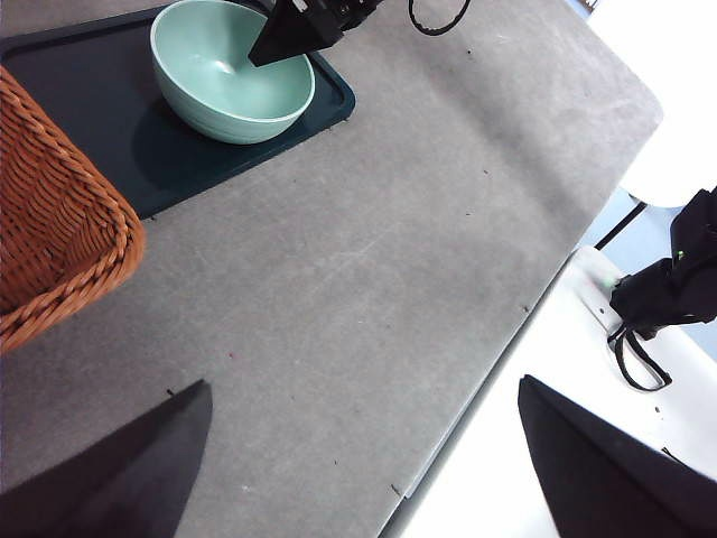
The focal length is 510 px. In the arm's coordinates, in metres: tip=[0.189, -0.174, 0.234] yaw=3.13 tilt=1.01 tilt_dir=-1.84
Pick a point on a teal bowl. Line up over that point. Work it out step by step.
Teal bowl: pixel (235, 101)
Spot straight below the gripper: (224, 523)
Offset right in the image ≈ -0.044 m (measured in the arm's xy plane; from this camera angle, the point appears right of the landing spot)
Offset up in the image ≈ 0.319 m
Image right, in the arm's axes = (cos(yaw), sin(yaw)) = (cos(3.13), sin(3.13)) = (-1.000, 0.012)
Image up, in the arm's axes = (-sin(yaw), cos(yaw)) = (-0.012, -1.000)
Move = offset right × image right + offset up × image up = -0.044 × (-1.000, 0.012) + 0.319 × (-0.012, -1.000) = (0.040, -0.320) m
New position = tip + move = (0.189, -0.174) + (0.040, -0.320) = (0.229, -0.494) m
Length of the move = √(0.040² + (-0.320)²) = 0.322 m
Already lined up (within 0.02 m)? 0.322 ≥ 0.02, so no
